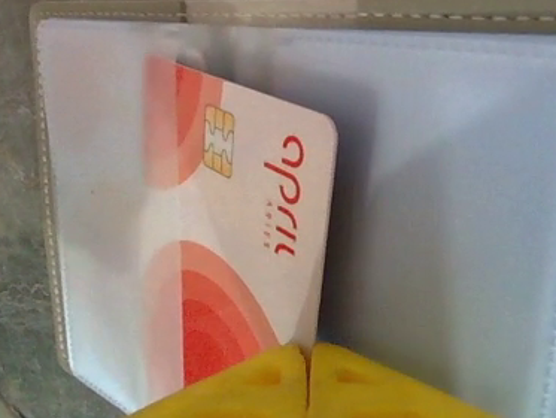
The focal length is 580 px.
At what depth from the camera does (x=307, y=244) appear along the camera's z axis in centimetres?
8.9

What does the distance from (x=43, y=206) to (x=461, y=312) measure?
142 mm

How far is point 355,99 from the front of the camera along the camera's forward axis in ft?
0.288

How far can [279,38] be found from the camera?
96mm

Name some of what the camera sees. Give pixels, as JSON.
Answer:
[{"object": "clear pocket", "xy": [157, 269]}]

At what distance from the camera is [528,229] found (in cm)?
7.3

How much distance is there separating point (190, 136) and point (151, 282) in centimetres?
3.8

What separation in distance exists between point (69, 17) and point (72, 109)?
0.090 ft

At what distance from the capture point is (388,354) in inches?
3.68

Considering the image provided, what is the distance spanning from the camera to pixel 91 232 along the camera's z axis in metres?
0.148

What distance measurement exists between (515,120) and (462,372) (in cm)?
3.7

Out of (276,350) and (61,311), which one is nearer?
(276,350)

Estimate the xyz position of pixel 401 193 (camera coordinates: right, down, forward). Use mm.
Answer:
(18, -2, 85)

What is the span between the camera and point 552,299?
0.073 m

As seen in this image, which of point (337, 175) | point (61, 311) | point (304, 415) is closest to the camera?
point (304, 415)

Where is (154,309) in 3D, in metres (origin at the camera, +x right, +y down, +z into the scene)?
(-0.027, 0.022, 0.132)

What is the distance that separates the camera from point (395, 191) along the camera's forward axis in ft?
0.282
